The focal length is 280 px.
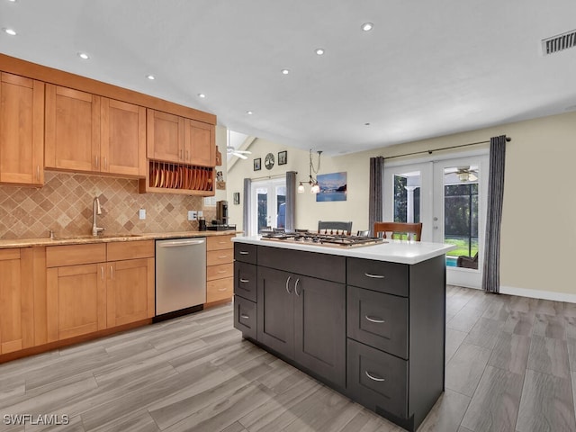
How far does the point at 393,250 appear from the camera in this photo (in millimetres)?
1671

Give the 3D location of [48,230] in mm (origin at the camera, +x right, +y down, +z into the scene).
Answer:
(-2385, 148, 2775)

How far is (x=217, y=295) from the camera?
3473 mm

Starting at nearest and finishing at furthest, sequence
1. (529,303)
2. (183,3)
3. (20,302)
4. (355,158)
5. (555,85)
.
(183,3)
(20,302)
(555,85)
(529,303)
(355,158)

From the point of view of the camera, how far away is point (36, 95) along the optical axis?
8.02 ft

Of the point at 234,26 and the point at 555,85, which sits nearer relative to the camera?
the point at 234,26

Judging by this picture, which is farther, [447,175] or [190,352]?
[447,175]

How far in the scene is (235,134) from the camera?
7.66 m

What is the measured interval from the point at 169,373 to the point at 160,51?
2613 mm

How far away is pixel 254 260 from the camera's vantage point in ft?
7.68

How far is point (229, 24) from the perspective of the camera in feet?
6.82

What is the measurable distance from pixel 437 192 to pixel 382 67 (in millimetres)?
2977

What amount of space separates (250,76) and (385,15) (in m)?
1.42

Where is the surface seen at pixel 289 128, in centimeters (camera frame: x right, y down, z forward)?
(2, -144, 458)

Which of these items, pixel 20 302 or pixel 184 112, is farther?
pixel 184 112

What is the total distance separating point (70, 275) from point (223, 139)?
8.81ft

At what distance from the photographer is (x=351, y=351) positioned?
1.65m

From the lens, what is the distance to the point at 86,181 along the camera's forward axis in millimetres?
3023

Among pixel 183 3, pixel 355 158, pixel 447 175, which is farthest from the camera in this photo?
pixel 355 158

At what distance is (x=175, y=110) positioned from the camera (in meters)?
3.35

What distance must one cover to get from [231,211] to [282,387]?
24.1 ft

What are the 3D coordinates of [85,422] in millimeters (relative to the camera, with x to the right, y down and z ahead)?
(-1119, 1144, 1546)

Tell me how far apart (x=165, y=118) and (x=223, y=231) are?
151cm
